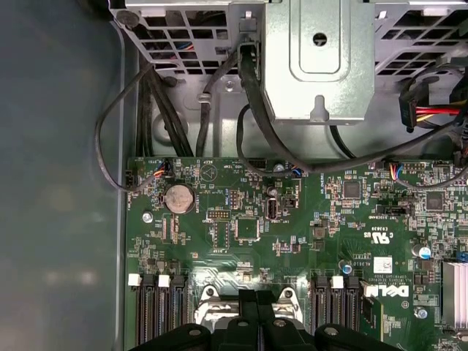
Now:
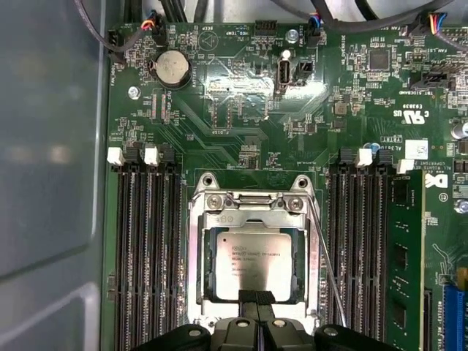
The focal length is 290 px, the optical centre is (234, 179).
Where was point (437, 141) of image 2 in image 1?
[400, 258]
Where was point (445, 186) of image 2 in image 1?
[407, 295]
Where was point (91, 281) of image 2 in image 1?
out of view
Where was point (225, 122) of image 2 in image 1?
[224, 243]
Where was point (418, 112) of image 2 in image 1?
[384, 233]
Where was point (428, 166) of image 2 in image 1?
[392, 278]
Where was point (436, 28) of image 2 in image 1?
[396, 176]
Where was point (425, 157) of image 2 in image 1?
[390, 271]
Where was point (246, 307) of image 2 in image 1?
on the gripper
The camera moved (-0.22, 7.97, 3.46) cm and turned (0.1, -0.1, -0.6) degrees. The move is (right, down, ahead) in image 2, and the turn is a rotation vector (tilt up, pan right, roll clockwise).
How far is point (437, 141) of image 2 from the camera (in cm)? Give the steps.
In image 1: (400, 258)
Lens distortion: small
With the camera's turn undone = (400, 258) rotated by (-0.1, 0.1, 0.6) degrees = (400, 260)
Parallax in y = 260 - 141 = 119 px
Pixels from centre = 260 - 179 = 81 px
Depth = (focal length · move down - pixels from centre · move ahead) / parallax = (290 · 7.97 - 81 · 3.46) / 119 = (2311.3 - 280.26) / 119 = 2031.04 / 119 = 17.1 cm
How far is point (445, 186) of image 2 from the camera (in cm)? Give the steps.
In image 1: (407, 295)
Lens distortion: small
With the camera's turn undone = (407, 295) rotated by (-0.1, 0.1, 0.6) degrees = (407, 298)
Parallax in y = 298 - 186 = 112 px
Pixels from centre = 298 - 179 = 119 px
Depth = (focal length · move down - pixels from centre · move ahead) / parallax = (290 · 7.97 - 119 · 3.46) / 112 = (2311.3 - 411.74) / 112 = 1899.56 / 112 = 17.0 cm
